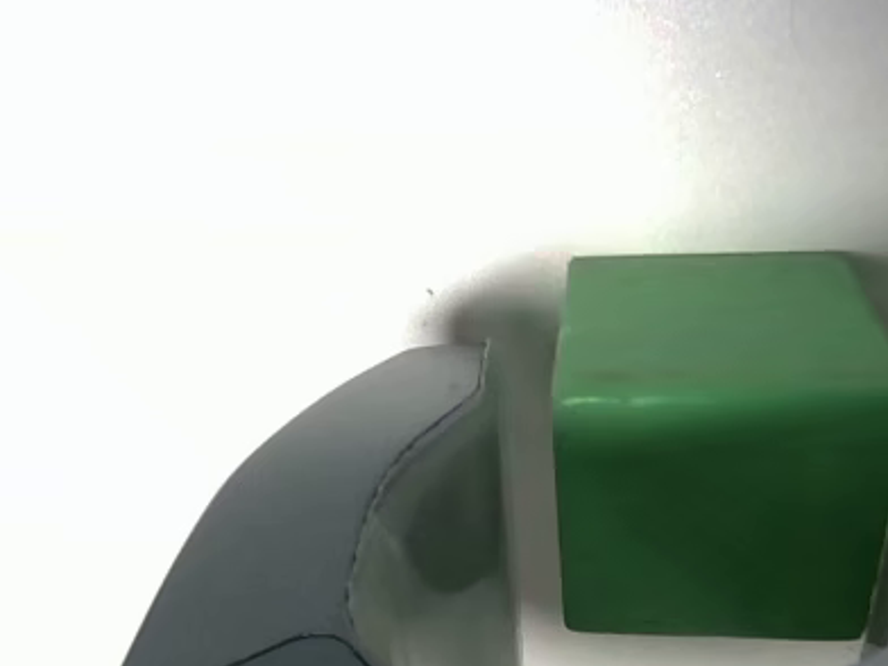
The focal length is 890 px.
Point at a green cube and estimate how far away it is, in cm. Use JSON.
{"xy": [732, 386], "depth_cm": 9.8}
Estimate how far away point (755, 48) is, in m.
0.114
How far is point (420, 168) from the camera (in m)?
0.129
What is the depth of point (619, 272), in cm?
12.7
